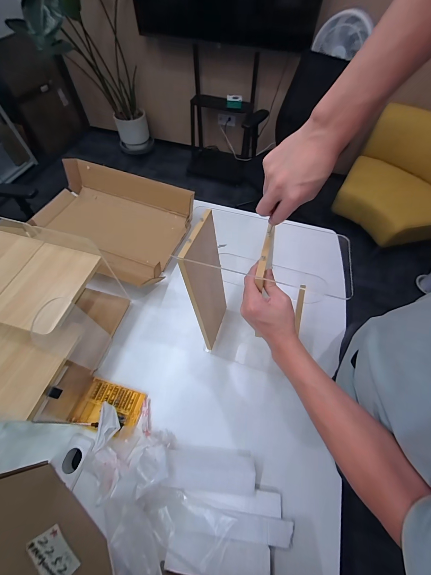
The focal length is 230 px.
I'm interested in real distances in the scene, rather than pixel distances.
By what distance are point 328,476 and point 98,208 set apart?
3.876 feet

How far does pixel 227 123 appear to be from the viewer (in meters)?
2.158

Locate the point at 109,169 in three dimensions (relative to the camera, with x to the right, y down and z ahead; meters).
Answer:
(-0.418, -0.467, 0.909)

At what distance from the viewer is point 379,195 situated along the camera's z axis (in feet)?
5.557

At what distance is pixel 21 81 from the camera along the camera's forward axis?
1.888m

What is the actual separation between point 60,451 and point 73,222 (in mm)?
796

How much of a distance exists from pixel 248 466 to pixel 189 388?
0.749 feet

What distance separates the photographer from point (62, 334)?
20.33 inches

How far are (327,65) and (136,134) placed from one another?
1.729m

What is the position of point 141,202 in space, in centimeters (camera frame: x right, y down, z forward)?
(-30.7, -35.0, 95.1)

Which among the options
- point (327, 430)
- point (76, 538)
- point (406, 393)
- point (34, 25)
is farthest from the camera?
point (34, 25)

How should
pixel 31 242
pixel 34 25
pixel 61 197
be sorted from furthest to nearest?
pixel 34 25, pixel 61 197, pixel 31 242

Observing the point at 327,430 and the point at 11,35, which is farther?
the point at 11,35

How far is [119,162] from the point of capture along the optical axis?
2281 millimetres

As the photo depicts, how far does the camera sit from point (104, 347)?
0.652 metres

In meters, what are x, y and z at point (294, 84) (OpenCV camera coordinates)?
(0.477, -1.224, 1.387)

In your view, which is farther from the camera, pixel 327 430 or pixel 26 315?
pixel 26 315

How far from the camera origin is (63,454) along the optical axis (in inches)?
21.40

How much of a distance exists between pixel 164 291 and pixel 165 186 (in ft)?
1.368

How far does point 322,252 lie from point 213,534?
2.681ft

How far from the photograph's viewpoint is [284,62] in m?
1.615

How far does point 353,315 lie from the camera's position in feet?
4.794

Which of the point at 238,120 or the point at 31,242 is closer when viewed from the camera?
the point at 31,242
